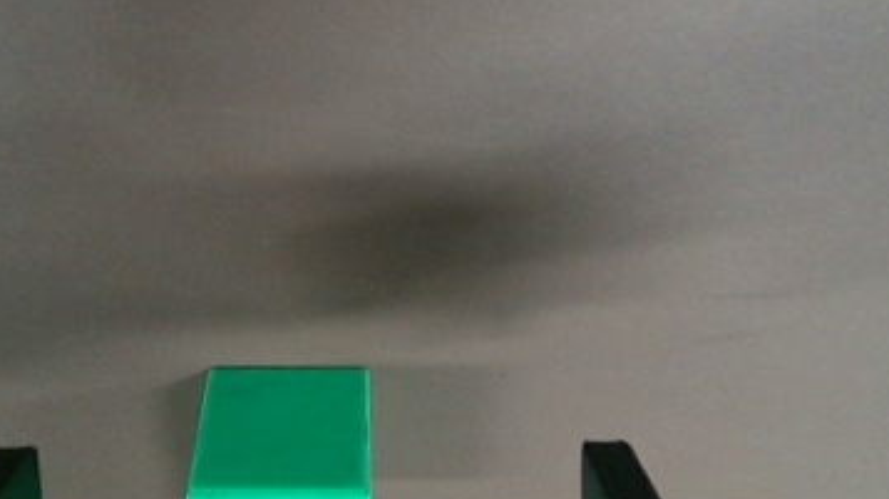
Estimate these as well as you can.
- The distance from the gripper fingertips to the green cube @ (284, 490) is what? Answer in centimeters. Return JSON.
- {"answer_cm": 2.3}
